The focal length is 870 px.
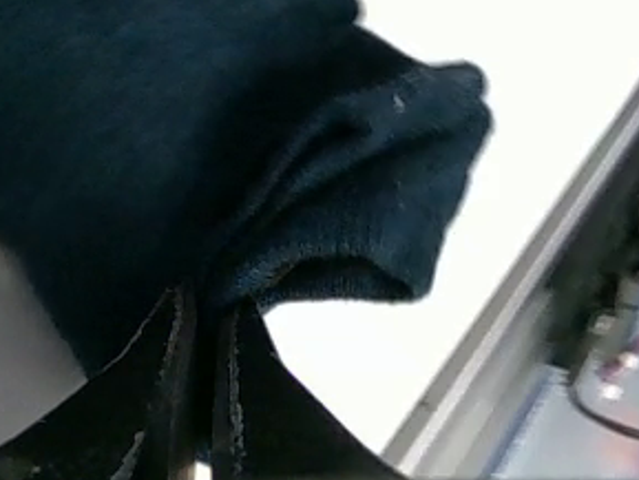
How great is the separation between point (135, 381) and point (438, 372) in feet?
0.675

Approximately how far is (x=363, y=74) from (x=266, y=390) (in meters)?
0.078

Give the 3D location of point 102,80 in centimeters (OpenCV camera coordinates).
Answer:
(-3.3, -2.4, 12.8)

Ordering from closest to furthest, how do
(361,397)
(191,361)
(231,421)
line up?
1. (231,421)
2. (191,361)
3. (361,397)

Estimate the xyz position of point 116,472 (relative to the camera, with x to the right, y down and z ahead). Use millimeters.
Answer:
(-17, 20, 73)

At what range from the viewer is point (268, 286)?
0.145 meters

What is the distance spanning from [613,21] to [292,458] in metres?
0.337

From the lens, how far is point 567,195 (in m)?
0.372

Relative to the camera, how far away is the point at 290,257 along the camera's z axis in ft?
0.468

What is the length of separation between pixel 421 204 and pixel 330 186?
1.7 centimetres

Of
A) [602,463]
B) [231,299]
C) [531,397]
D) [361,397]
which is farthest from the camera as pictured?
[602,463]

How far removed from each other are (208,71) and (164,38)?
1.1 centimetres

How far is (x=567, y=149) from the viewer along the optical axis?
358mm

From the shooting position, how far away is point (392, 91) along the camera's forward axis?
0.493 feet

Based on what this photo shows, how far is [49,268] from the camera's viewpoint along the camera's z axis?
0.439 feet

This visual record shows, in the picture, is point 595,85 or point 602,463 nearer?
point 595,85

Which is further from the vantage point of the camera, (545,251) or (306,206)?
(545,251)

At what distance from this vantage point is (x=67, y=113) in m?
0.126

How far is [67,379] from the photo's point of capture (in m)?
0.147

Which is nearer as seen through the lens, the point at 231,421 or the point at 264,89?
the point at 231,421

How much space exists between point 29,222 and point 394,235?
0.060 m

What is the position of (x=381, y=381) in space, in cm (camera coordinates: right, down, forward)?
(1.8, 4.1, 25.6)

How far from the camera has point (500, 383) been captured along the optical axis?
1.128 feet
